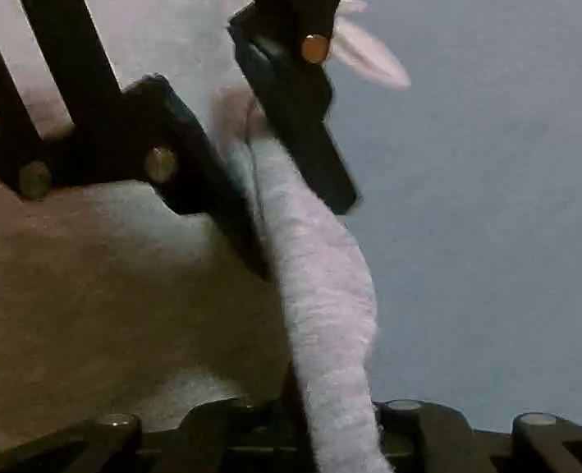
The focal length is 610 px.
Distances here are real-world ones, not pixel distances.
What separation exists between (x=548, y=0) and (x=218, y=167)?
16.14 inches

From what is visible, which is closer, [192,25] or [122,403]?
[122,403]

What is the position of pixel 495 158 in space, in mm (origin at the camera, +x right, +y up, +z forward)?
(96, 37, 274)

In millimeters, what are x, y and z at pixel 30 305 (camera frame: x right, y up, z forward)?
(-77, -20, 169)

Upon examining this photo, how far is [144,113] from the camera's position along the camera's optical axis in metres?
0.11

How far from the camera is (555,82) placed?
1.108 ft

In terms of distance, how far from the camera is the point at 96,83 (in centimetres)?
10.1

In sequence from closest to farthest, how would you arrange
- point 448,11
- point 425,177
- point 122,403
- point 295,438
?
1. point 295,438
2. point 122,403
3. point 425,177
4. point 448,11

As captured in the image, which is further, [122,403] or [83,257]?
[83,257]

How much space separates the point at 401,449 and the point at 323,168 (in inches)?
2.50

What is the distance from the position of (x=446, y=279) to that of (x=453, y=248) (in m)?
0.02

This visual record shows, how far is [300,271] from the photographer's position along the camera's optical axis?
11.9cm

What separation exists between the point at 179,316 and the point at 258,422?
0.264 ft

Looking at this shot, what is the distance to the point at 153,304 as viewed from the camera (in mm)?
179

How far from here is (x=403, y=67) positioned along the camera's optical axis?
0.993 ft

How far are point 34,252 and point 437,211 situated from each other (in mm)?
153

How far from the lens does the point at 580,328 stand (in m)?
0.22

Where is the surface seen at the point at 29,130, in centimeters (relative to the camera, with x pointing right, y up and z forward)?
(-4.5, 1.8, 9.7)

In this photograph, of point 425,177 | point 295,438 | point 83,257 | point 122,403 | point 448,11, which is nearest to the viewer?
point 295,438

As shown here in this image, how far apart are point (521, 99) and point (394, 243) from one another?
5.83 inches

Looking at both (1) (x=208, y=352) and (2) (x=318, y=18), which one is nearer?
(2) (x=318, y=18)

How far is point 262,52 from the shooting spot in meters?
0.12

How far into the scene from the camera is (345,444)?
0.311 ft
